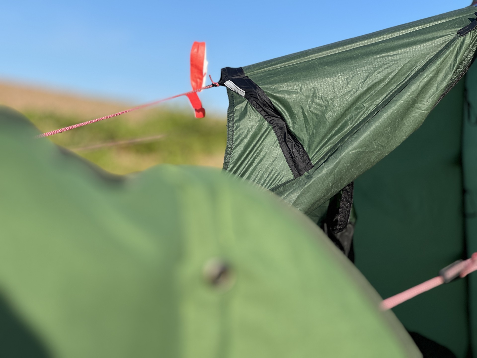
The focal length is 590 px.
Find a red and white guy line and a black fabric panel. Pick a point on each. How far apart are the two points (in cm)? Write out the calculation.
Red and white guy line: pixel (122, 111), depth ≈ 101.9 cm
Black fabric panel: pixel (272, 119), depth ≈ 98.8 cm
Gap across the image ≈ 25.8 cm
Depth gap = 101.9 - 98.8 = 3.1 cm
Straight-line distance = sqrt(gap across the image^2 + depth gap^2) = sqrt(25.8^2 + 3.1^2) = 26.0 cm
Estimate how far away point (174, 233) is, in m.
0.506
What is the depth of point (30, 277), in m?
0.495
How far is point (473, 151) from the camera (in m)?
1.073
